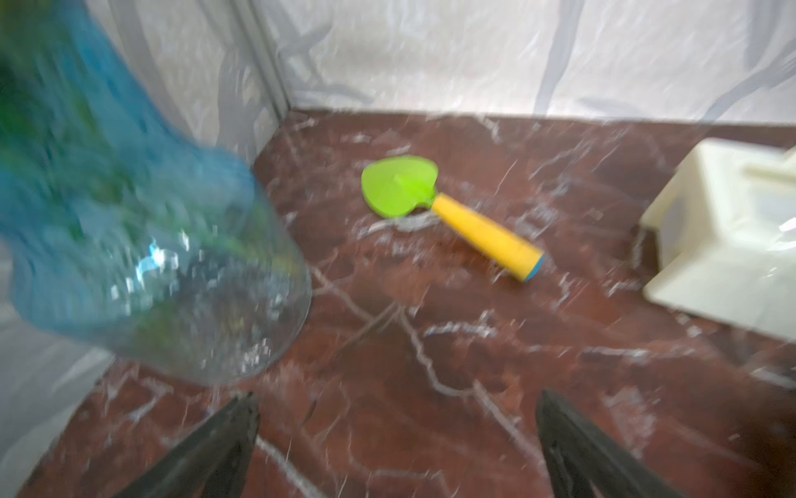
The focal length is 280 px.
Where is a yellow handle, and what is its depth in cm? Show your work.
Position in the image: (518, 256)
Edge pixels: (432, 205), (538, 269)
Apparent span = √((538 - 432)² + (269 - 205)²) = 124 px
Physical span ≈ 10.2 cm
Depth = focal length · physical span / apparent span = 280 · 10.2 / 124 = 23.0 cm
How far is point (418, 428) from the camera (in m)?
0.184
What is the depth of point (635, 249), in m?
0.244
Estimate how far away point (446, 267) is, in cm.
25.0
